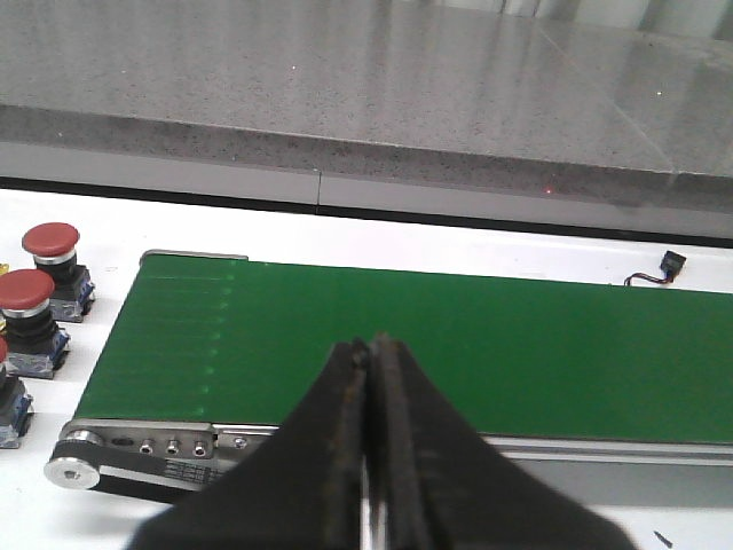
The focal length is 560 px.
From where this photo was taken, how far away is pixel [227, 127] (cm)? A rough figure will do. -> 55 cm
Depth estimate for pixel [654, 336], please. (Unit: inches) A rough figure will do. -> 17 in
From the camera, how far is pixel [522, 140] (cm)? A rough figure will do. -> 61 cm
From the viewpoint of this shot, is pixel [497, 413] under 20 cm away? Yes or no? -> no
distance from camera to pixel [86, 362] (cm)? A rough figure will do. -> 42 cm
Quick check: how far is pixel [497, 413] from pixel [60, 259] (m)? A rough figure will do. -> 0.33 m
